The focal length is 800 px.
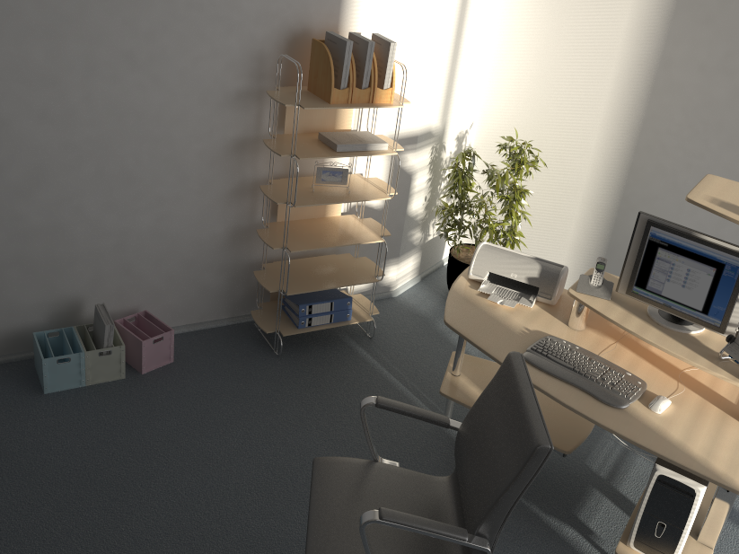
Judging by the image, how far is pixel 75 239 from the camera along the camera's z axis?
3896mm

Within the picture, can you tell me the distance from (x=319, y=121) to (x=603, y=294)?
1730 millimetres

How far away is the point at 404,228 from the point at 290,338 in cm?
100

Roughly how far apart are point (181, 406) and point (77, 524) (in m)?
0.82

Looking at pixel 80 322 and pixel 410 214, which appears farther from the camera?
pixel 410 214

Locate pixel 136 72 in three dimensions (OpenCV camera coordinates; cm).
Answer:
(-107, -94, 366)

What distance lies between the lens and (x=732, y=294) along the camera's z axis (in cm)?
307

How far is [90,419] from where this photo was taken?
369cm

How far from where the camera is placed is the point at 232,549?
123 inches

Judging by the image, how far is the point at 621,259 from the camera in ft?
16.4

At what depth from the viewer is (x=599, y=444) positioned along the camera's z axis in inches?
156

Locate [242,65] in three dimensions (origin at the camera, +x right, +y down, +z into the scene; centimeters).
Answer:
(-62, -104, 389)

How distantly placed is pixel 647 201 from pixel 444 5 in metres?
1.71

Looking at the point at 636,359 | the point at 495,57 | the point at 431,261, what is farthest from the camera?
the point at 431,261

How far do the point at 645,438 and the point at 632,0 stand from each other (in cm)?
275

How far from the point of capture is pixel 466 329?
3.35m

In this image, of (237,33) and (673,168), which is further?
(673,168)

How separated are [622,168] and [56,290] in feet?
10.8

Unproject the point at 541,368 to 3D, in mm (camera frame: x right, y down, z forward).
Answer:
(679, 362, 3141)

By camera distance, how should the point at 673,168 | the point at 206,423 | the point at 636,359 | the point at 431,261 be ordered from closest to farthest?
the point at 636,359 < the point at 206,423 < the point at 673,168 < the point at 431,261

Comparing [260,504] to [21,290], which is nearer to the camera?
[260,504]

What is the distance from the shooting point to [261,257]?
447cm

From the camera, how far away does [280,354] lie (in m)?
4.29
